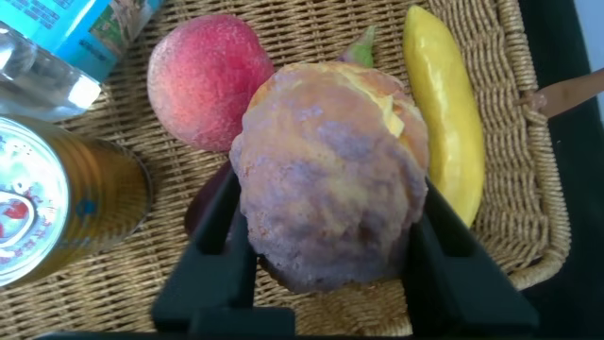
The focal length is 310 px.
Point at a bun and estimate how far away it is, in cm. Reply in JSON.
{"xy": [331, 175], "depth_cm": 8.5}
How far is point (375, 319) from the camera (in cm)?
16.7
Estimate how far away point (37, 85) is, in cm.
14.4
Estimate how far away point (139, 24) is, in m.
0.181
